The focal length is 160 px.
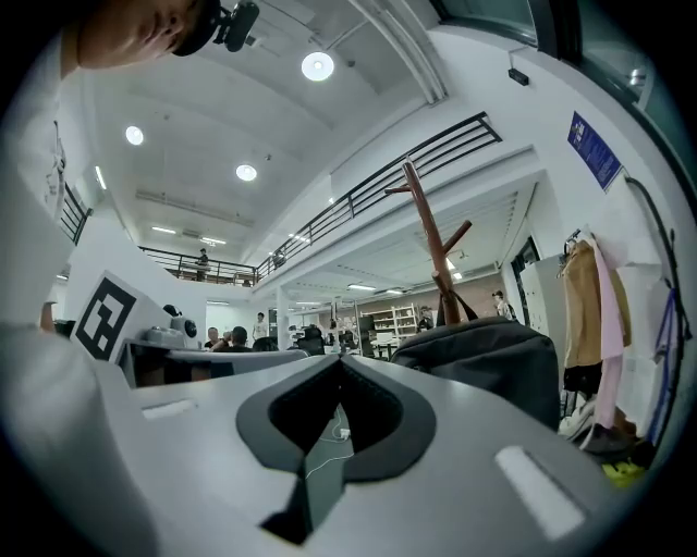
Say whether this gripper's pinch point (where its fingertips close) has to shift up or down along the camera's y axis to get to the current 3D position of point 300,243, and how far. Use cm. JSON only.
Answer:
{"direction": "up", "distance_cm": 89.2}

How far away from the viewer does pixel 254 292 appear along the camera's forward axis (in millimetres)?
5463

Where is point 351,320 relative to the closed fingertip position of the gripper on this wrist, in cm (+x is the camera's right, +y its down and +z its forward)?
(9.1, 82.9, 304.1)

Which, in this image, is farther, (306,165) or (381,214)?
(306,165)

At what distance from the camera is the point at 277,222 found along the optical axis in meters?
5.207

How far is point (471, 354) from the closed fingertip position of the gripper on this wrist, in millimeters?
236

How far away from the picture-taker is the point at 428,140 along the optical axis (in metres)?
1.985

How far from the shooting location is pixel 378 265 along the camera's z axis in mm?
4070

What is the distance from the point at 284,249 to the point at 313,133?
339.0 cm

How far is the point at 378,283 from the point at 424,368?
4.842 metres

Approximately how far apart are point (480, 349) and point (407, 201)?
2.129 meters

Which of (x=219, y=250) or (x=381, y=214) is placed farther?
(x=219, y=250)

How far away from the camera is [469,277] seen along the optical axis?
15.676 ft

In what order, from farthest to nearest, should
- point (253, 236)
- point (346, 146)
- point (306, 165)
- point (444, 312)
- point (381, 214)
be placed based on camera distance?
point (253, 236), point (306, 165), point (346, 146), point (381, 214), point (444, 312)

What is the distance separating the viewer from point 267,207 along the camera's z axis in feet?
17.956

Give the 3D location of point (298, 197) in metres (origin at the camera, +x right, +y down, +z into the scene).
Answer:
(-1.381, -2.253, 4.380)

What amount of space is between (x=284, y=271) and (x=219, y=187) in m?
3.816

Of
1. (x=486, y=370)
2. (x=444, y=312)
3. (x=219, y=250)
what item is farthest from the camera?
(x=219, y=250)

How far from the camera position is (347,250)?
2686 mm

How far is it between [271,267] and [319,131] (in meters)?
4.464

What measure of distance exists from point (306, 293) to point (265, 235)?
2922 mm

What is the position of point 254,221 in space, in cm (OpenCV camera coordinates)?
(-379.7, -222.3, 605.0)

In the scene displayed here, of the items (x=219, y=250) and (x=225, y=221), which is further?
(x=219, y=250)

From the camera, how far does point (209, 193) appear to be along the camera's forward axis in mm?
4291

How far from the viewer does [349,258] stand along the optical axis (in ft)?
9.702

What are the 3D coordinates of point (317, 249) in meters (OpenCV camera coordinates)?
(-0.573, -0.503, 3.144)

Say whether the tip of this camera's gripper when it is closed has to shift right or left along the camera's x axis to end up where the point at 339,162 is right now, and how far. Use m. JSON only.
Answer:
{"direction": "left", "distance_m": 0.180}
